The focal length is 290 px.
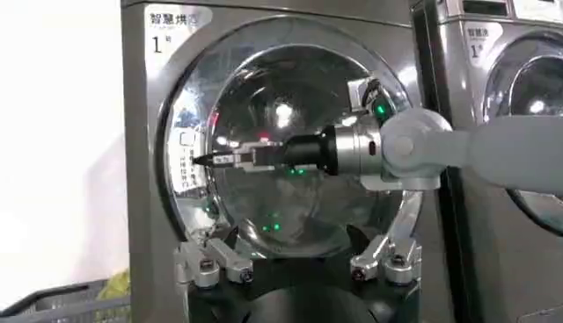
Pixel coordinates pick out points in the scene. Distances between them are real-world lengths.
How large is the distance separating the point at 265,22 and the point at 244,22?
0.132 feet

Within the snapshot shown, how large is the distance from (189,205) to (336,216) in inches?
12.00

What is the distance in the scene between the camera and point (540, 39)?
0.84 meters

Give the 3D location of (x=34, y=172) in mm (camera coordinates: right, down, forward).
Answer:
(-935, 27, 1088)

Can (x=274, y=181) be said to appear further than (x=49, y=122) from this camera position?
No

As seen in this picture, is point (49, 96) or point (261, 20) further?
point (49, 96)

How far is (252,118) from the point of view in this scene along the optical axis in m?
0.59

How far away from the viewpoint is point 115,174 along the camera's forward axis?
118.1 cm

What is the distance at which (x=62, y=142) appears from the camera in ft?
3.71

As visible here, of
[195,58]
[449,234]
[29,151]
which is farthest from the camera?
[29,151]

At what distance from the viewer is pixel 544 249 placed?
0.75m

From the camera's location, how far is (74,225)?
43.55 inches

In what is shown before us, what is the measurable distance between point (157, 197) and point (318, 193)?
31.8cm

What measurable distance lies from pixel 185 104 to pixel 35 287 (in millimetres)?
1039

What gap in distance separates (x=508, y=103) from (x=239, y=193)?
782mm

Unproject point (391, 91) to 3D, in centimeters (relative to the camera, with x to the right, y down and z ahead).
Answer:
(25.0, -16.8, 66.1)

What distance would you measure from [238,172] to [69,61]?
3.560ft

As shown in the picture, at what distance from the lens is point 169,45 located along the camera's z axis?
20.80 inches

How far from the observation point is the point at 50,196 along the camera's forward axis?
1094 millimetres

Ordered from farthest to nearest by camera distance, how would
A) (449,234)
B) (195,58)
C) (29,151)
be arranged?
(29,151), (449,234), (195,58)

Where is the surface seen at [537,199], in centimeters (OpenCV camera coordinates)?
(66.8, 9.0, 75.6)

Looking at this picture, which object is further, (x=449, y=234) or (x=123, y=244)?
(x=123, y=244)

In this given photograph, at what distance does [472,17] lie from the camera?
2.606 ft
